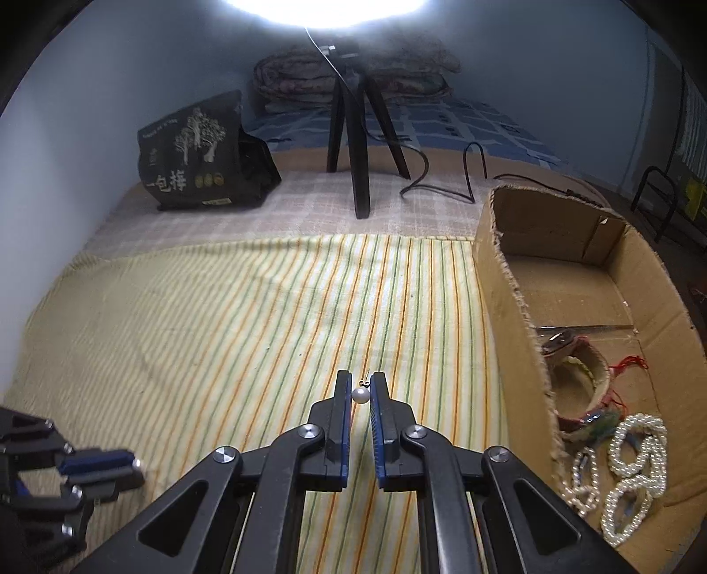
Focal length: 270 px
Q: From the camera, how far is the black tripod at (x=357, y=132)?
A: 23.2 centimetres, roughly.
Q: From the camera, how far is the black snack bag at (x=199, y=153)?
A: 25.7 centimetres, roughly.
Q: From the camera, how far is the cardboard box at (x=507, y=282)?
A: 11.3 centimetres, roughly.
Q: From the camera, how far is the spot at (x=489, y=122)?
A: 65.6 centimetres, roughly.
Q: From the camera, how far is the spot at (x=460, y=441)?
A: 12.5 centimetres, roughly.
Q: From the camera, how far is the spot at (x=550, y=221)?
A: 17.7 centimetres, roughly.
